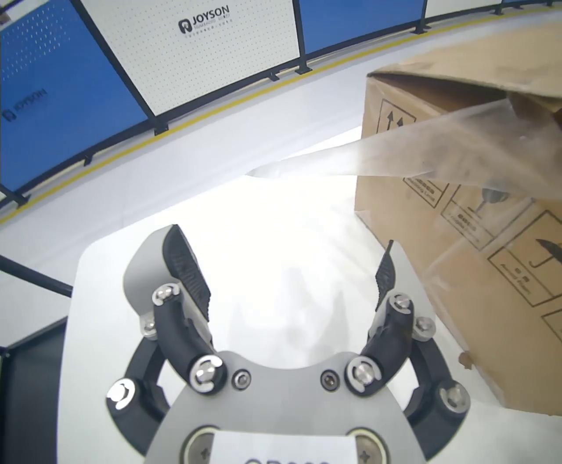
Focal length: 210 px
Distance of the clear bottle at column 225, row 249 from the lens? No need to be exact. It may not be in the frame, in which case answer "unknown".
unknown
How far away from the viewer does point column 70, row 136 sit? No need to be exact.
1.6 m, roughly.
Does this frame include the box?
yep
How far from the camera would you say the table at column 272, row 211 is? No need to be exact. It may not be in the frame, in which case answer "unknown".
Looks like 0.3 m.
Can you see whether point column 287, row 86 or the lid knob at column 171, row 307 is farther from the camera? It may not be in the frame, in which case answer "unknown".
unknown
